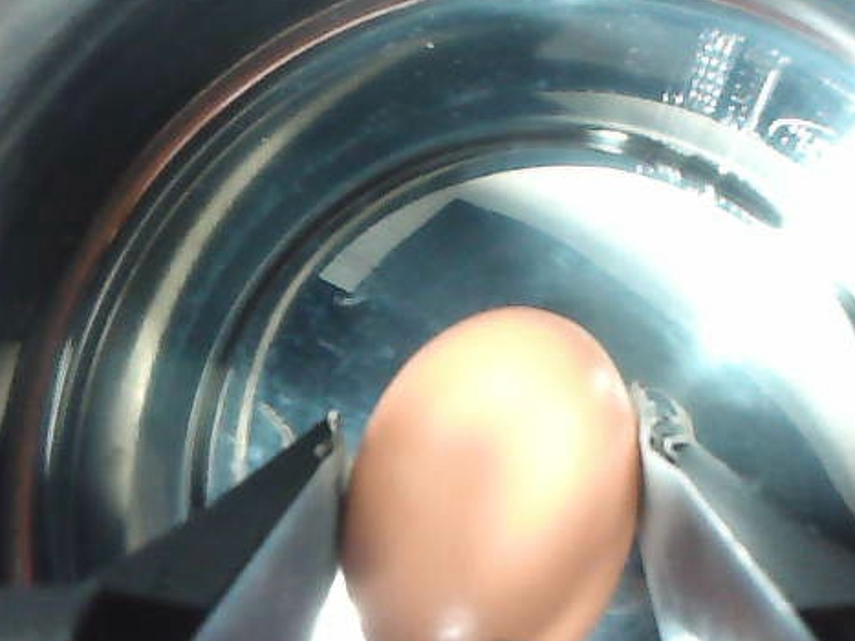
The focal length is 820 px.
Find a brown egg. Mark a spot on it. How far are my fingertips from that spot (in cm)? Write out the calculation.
Where the fingertips would meet: at (491, 436), depth ≈ 13.4 cm
Brown egg: at (497, 486), depth ≈ 10.4 cm
Forward = object depth - fingertip depth = 10.4 - 13.4 = -3.0 cm
Right of the fingertips ≈ 0.1 cm
Down from the fingertips ≈ 0.0 cm
Distance = √(forward² + right² + down²) = √((-3.0)² + 0.1² + 0.0²) = 3.0 cm
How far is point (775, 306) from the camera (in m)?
0.163
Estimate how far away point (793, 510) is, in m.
0.156
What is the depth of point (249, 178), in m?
0.154
